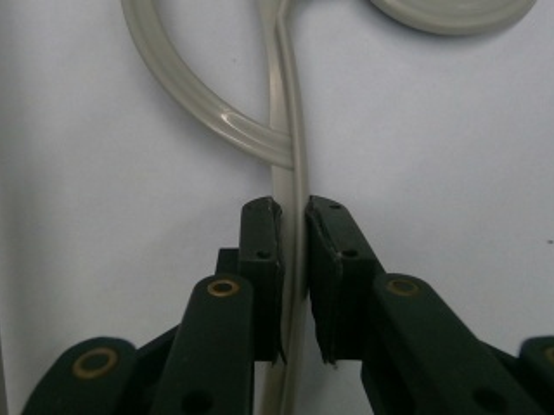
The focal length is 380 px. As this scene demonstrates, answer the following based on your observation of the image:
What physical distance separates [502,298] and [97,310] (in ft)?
0.382

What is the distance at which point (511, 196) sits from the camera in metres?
0.115

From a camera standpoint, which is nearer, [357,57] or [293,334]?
[293,334]

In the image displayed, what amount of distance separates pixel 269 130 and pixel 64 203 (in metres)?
0.068

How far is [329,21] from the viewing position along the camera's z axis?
0.120 m

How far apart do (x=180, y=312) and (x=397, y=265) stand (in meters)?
0.065

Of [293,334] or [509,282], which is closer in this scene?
[293,334]

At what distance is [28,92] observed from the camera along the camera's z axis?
11.8 cm

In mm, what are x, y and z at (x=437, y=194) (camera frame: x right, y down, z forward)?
(48, -4, 116)

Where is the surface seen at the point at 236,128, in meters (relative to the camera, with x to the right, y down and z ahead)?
(-0.010, -0.019, 0.092)

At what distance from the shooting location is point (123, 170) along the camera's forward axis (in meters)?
0.114

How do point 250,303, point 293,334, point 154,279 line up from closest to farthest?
1. point 250,303
2. point 293,334
3. point 154,279

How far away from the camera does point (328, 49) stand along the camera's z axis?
0.388ft

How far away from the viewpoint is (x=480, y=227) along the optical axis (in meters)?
0.114

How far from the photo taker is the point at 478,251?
0.370ft

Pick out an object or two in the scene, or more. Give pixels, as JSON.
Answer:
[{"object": "grey hanger", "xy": [284, 130]}]

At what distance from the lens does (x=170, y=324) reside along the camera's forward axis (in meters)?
0.106

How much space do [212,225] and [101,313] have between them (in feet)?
0.135
